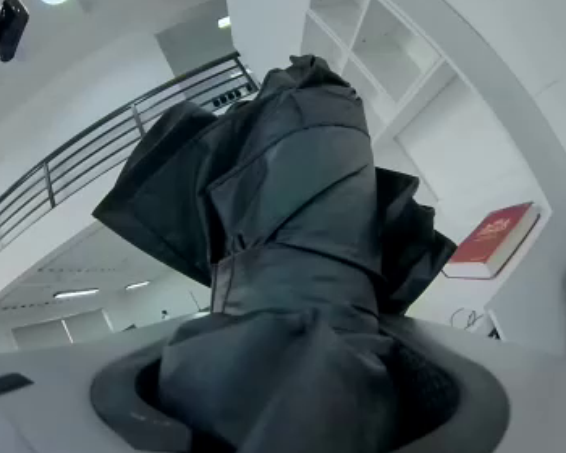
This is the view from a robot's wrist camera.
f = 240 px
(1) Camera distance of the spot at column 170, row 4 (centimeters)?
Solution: Roughly 287.1 centimeters
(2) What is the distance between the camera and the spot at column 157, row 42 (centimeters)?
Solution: Roughly 304.1 centimeters
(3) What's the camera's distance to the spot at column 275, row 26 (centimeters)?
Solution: Roughly 159.6 centimeters
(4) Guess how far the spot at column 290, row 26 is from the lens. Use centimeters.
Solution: Roughly 142.9 centimeters
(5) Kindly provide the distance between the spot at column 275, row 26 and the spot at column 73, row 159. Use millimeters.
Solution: Roughly 3037 millimeters
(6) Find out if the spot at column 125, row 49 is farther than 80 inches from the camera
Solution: Yep
